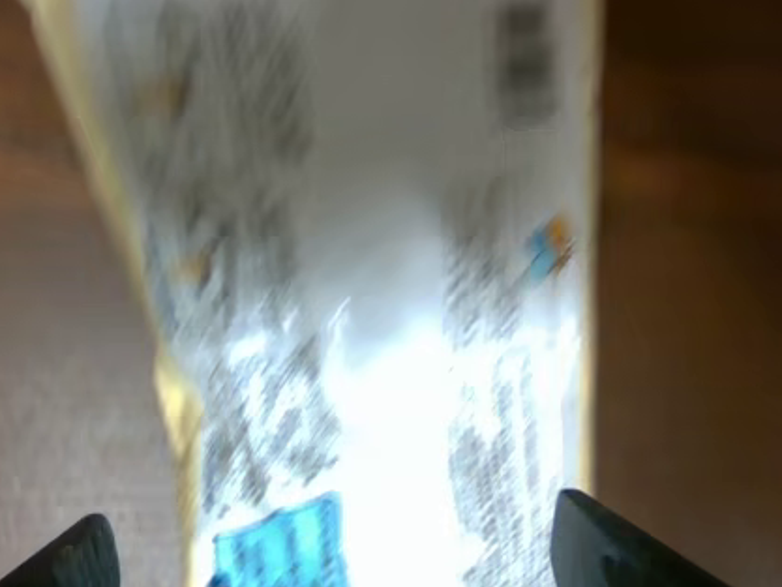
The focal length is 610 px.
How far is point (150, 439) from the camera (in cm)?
17.5
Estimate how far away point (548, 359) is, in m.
0.187
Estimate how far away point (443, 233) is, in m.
0.172
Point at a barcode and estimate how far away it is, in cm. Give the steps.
Pixel: (514, 53)
Endpoints: (497, 63), (554, 63)
Apparent size = 554 − 497 = 57 px
True size ≈ 1.6 cm
Distance = focal length × true size / apparent size = 610 × 1.6 / 57 = 17.1 cm
